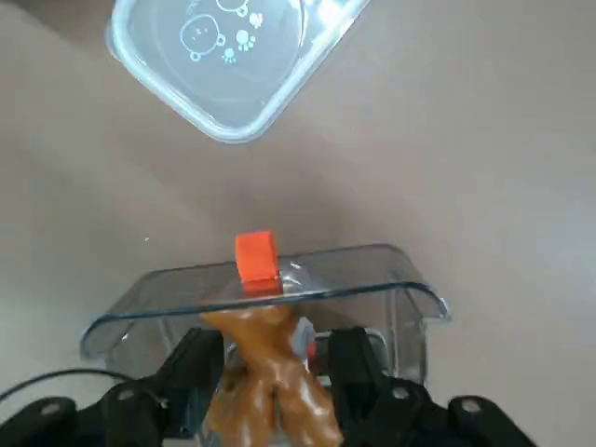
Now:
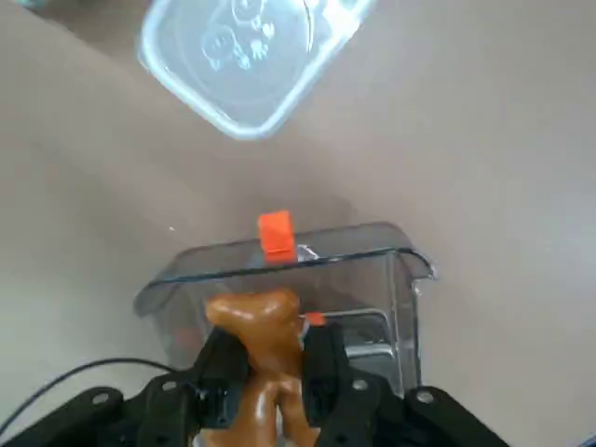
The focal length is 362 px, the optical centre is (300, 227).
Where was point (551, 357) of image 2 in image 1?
[558, 381]
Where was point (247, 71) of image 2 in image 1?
[231, 65]
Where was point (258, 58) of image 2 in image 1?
[244, 50]
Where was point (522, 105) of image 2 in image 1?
[535, 110]
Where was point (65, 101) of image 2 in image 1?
[24, 93]
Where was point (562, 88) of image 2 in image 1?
[578, 92]
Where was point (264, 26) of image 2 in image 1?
[252, 15]
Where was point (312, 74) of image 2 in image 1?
[304, 71]
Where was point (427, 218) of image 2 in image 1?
[429, 231]
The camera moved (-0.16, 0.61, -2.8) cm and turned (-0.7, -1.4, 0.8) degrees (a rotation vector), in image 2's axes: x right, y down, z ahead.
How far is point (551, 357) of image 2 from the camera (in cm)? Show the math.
Same point in image 1: (558, 381)
Lens distortion: small
Without the rotation = (558, 381) rotated by (0.7, 1.4, -0.8) degrees = (572, 375)
Shift in x = 572 - 551 = 21 px
Pixels from centre = 572 - 300 = 272 px
Depth = (focal length · move right - pixels from centre · move ahead) / shift = (362 · (-0.16) - 272 · (-2.8)) / 21 = (-57.92 - (-761.6)) / 21 = 703.68 / 21 = 33.5 cm
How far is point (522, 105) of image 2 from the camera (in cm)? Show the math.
Same point in image 1: (535, 110)
Lens distortion: small
Without the rotation = (535, 110) rotated by (0.7, 1.4, -0.8) degrees = (547, 100)
Shift in x = 547 - 522 = 25 px
Pixels from centre = 547 - 300 = 247 px
Depth = (focal length · move right - pixels from centre · move ahead) / shift = (362 · (-0.16) - 247 · (-2.8)) / 25 = (-57.92 - (-691.6)) / 25 = 633.68 / 25 = 25.3 cm
